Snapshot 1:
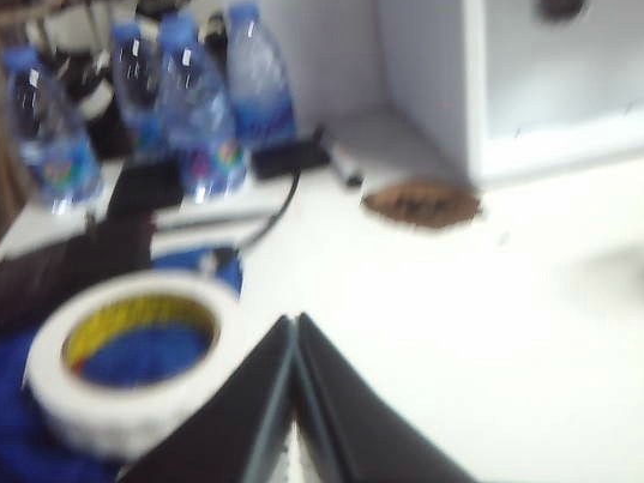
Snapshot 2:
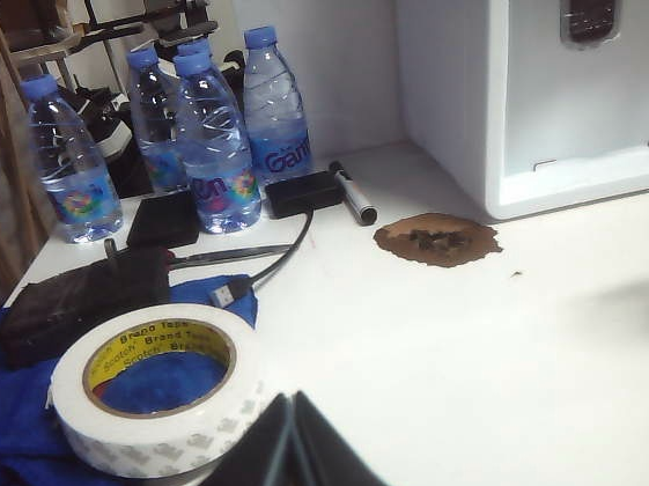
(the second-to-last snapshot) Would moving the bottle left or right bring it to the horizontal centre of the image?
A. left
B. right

B.

